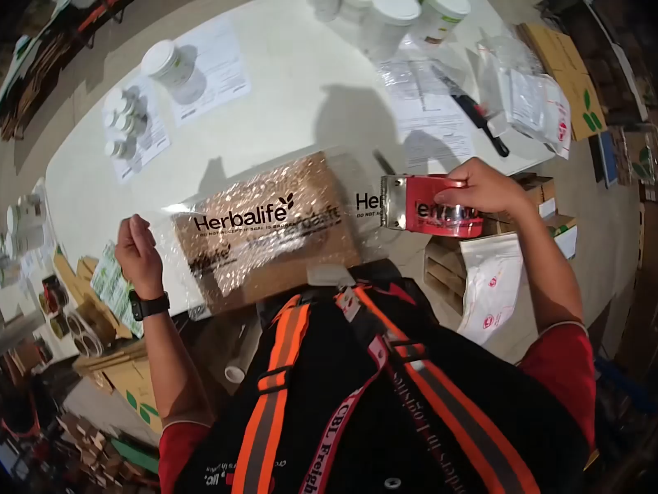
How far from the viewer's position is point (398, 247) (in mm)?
1432

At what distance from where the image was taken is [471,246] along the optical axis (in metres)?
0.909

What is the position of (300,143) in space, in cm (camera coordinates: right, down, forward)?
(-6.3, -23.3, 53.4)

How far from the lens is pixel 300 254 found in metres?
0.457

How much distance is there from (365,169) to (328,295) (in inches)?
12.41

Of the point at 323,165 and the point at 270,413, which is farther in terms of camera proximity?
the point at 323,165

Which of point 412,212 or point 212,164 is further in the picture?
point 212,164

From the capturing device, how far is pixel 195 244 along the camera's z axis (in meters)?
0.443

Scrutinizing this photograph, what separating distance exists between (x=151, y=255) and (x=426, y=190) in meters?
0.376

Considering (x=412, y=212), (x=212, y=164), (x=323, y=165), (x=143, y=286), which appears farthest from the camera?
(x=212, y=164)

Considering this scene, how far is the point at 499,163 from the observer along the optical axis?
58.2 cm

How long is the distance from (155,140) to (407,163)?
64.4 cm

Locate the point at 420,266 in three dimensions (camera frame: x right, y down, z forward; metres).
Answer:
(0.541, 0.117, 1.428)

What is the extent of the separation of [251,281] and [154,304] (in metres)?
0.205

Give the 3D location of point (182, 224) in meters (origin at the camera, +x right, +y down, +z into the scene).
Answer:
(-0.289, -0.045, 0.437)

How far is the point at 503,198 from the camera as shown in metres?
0.246

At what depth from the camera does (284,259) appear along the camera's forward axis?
17.93 inches

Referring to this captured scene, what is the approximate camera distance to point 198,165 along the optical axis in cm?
53.0

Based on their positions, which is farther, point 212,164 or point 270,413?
point 212,164

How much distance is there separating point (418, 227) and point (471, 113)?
0.480m

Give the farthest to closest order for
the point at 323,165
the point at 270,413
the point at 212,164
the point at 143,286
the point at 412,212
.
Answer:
the point at 212,164 > the point at 323,165 > the point at 412,212 > the point at 143,286 > the point at 270,413

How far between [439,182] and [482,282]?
752mm

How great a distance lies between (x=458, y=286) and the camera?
39.58 inches
